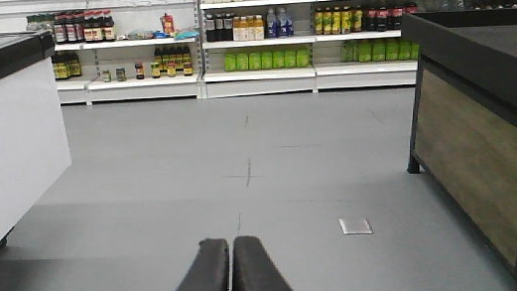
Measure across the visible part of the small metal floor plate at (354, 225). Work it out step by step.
Physical size ≈ 11.7 cm
Endpoints: (340, 225), (370, 225)
Size in pixels = 370 − 340 = 30 px
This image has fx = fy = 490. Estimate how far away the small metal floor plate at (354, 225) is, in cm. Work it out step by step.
Depth = focal length × physical size / size in pixels = 490 × 11.7 / 30 = 191.1 cm
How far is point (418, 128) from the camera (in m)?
2.26
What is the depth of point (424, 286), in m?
1.60
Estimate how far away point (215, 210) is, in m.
2.18
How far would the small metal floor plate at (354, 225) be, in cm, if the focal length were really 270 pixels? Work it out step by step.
Depth = focal length × physical size / size in pixels = 270 × 11.7 / 30 = 105.3 cm
